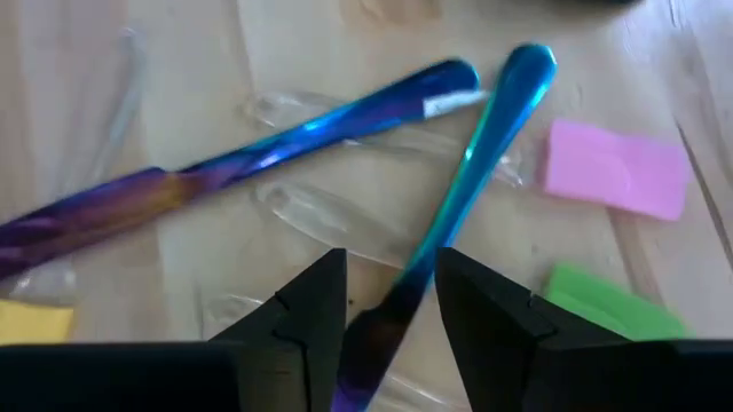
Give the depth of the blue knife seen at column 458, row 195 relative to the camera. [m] I'd estimate 0.146 m.
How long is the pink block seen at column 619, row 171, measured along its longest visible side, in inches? Around 2.4 in, longest side.
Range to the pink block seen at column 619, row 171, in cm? Estimated at 15.0 cm.
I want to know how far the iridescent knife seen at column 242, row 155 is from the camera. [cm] 14.4 cm or so.
